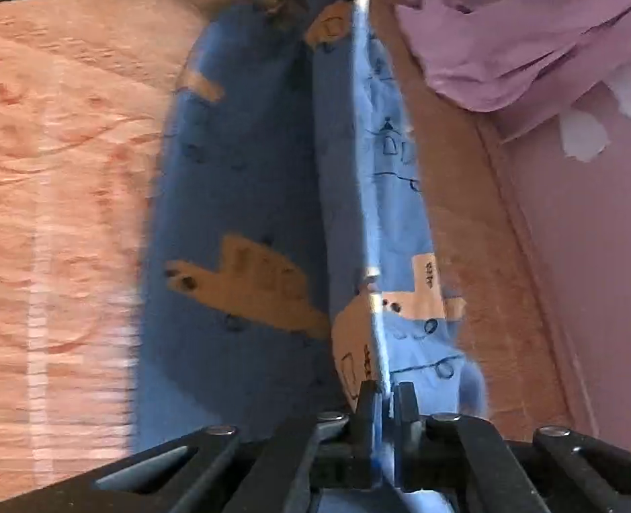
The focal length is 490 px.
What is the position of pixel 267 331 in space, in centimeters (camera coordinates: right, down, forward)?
(-2.3, 3.4, 23.1)

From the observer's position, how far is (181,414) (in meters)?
0.185

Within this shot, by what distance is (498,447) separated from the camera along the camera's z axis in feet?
0.264

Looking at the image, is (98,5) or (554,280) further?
(554,280)

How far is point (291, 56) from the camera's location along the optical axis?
12.82 inches

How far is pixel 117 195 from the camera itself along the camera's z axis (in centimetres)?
20.4

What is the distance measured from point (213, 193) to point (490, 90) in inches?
17.76

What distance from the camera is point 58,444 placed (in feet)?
0.485

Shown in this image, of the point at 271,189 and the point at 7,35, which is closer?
the point at 7,35

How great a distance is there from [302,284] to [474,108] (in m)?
0.405

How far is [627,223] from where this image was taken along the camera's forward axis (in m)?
0.509

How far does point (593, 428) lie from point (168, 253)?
0.485 m

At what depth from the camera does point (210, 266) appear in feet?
0.732

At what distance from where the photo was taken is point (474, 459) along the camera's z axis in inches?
3.01

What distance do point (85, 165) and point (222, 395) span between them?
0.113 m

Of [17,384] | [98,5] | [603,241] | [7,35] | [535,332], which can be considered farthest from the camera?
[603,241]

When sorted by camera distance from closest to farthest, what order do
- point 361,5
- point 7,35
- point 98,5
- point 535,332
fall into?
point 7,35, point 98,5, point 361,5, point 535,332

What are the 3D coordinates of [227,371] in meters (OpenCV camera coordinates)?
(-0.038, 0.048, 0.207)

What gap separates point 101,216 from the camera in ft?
0.641

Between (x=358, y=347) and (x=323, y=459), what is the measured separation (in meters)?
0.105

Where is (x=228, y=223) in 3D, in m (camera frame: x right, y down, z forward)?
(-0.042, -0.016, 0.241)

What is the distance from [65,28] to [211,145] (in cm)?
10.2

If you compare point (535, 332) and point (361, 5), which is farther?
point (535, 332)
